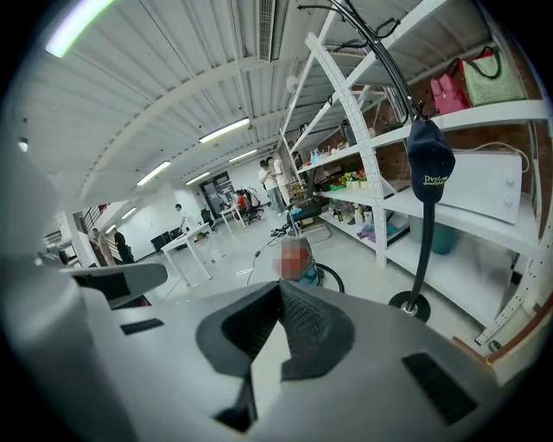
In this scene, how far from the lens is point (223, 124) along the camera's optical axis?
9.369ft

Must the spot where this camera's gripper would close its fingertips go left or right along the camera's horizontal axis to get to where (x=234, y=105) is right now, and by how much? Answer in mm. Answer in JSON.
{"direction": "left", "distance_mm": 934}

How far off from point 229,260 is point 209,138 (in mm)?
2743

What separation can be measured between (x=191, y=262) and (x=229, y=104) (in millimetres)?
3819

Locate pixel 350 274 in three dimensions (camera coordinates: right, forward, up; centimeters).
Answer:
(67.9, 106.3, -53.7)

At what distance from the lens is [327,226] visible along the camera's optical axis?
2108mm

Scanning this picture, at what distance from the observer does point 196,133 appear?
268.3cm

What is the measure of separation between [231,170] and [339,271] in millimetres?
6460

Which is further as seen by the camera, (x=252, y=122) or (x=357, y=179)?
(x=252, y=122)

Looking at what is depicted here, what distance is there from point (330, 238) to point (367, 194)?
0.89 meters

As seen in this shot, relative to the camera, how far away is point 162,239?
14.561ft

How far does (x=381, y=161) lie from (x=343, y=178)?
1.693 ft

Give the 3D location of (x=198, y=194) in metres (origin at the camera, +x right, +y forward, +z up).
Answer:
(-4.044, 6.062, 1.156)

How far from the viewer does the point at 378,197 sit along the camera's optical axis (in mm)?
802

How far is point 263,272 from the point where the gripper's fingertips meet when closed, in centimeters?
164.5

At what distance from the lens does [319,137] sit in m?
1.95

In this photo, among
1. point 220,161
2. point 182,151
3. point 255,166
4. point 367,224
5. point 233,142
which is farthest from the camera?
point 255,166

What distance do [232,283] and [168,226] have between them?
17.471ft

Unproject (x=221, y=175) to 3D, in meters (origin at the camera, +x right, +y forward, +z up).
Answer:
(-2.714, 5.945, 2.032)

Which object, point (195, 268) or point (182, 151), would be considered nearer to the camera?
point (195, 268)

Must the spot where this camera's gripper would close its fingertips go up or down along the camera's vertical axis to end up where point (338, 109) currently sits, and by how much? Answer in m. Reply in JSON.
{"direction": "up", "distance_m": 1.084}

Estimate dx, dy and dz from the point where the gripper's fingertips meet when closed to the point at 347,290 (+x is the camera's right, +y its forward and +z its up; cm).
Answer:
(59.2, 81.7, -55.6)

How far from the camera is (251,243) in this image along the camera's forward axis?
2.68 meters

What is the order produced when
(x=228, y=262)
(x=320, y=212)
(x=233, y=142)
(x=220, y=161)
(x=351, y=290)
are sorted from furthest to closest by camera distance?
1. (x=220, y=161)
2. (x=233, y=142)
3. (x=228, y=262)
4. (x=320, y=212)
5. (x=351, y=290)

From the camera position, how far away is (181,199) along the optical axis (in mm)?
5077

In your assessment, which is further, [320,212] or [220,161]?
[220,161]

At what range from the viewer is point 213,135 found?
2.55 meters
